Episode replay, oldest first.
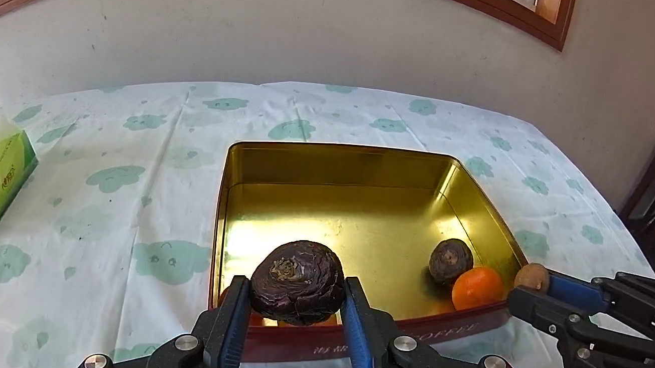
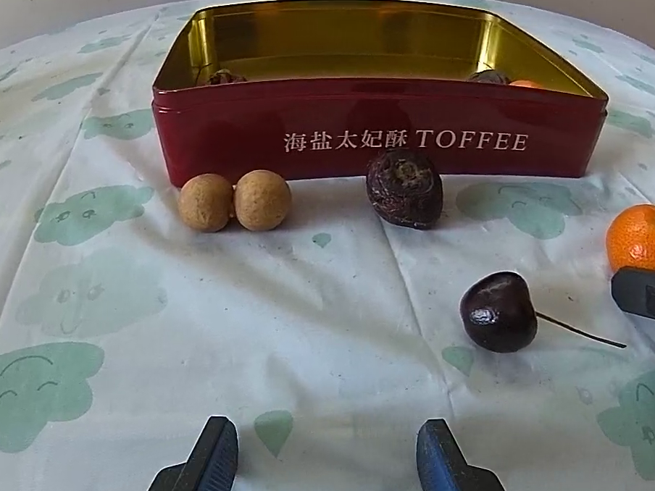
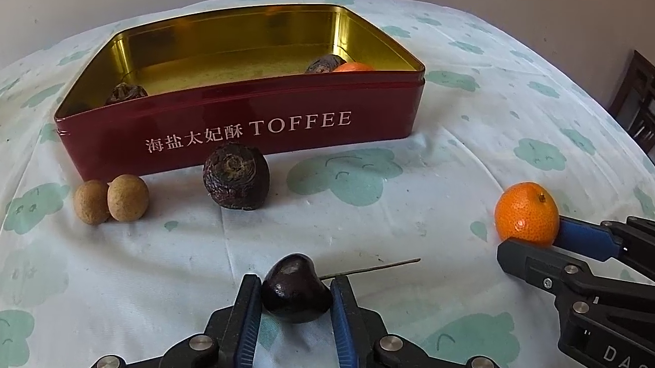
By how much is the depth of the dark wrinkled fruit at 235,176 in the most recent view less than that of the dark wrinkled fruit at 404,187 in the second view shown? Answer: 1.0 inches.
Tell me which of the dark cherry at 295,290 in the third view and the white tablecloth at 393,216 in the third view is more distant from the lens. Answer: The white tablecloth.
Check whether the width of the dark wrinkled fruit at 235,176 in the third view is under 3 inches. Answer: Yep.
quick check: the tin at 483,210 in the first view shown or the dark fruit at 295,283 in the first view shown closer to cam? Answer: The dark fruit.
